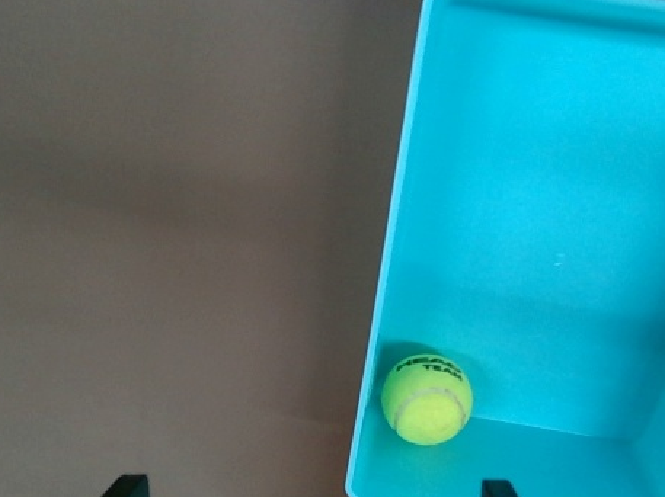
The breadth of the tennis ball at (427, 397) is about 63 millimetres.
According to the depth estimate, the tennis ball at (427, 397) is 380 millimetres from the camera.
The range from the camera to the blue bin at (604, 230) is 367 millimetres.
